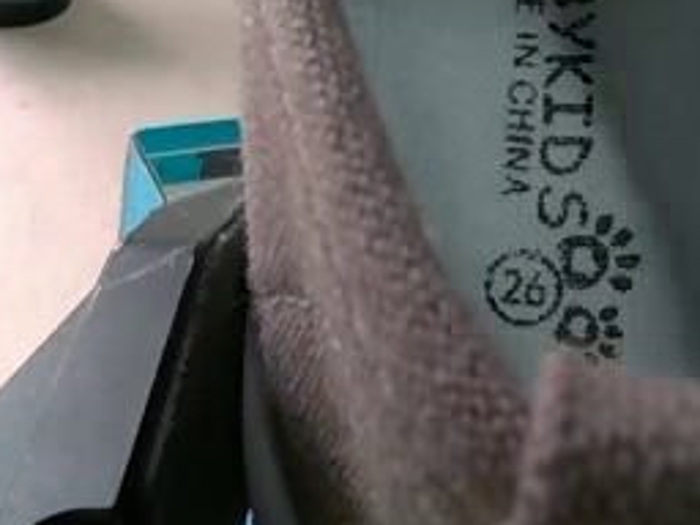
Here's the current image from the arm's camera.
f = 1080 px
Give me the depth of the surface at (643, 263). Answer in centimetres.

10.1

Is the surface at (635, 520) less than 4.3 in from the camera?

yes

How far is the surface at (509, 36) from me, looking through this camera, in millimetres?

104

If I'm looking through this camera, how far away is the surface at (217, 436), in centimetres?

7.8

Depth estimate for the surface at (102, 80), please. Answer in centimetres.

39.7

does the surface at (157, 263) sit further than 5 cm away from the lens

yes

